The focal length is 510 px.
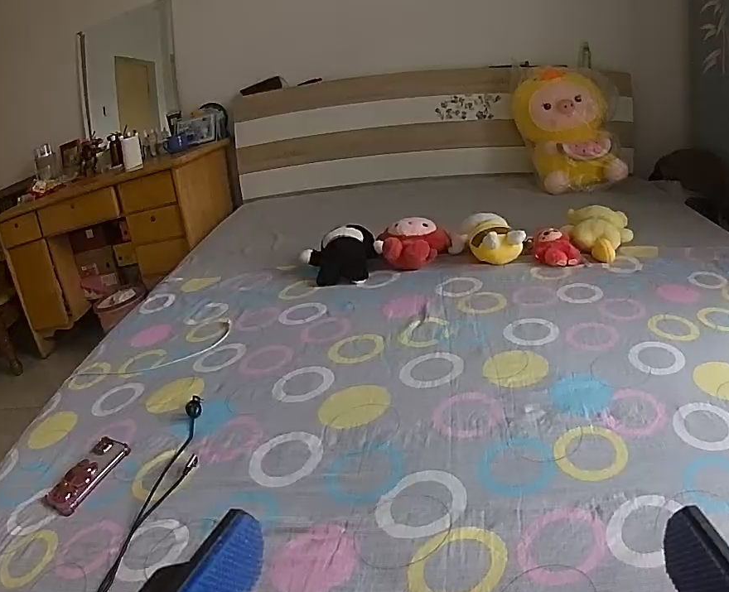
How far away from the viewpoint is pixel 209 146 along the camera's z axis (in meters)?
2.07

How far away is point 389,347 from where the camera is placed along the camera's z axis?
0.92 metres

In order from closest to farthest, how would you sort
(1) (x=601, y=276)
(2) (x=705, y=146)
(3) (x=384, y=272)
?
(1) (x=601, y=276)
(3) (x=384, y=272)
(2) (x=705, y=146)

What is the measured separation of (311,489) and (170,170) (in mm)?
1595

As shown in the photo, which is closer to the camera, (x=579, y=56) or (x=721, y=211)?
(x=721, y=211)

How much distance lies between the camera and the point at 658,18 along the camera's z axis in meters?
1.81

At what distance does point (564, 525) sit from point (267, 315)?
81.1 cm

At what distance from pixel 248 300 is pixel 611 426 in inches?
35.22

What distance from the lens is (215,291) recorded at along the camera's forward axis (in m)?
1.34

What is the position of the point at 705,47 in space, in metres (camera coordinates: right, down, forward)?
(1.392, -1.169, 1.667)

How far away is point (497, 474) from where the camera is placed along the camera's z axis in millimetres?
583

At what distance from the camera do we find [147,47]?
2.19 metres

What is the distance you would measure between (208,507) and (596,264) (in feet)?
3.35

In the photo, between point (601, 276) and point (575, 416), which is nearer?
point (575, 416)

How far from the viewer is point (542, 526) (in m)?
0.49

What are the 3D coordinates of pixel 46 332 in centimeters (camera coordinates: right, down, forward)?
(-163.8, 11.5, 223.1)

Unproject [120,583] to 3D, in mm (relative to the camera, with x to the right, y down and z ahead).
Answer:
(-314, 324, 493)

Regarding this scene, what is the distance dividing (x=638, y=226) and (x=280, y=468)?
1.29 meters

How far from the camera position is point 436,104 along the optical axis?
6.802 feet

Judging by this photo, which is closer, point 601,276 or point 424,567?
point 424,567

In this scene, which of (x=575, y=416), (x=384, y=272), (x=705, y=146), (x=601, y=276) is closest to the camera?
(x=575, y=416)

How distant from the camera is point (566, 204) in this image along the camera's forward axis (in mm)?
1672

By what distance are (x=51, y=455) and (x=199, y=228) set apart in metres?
1.41
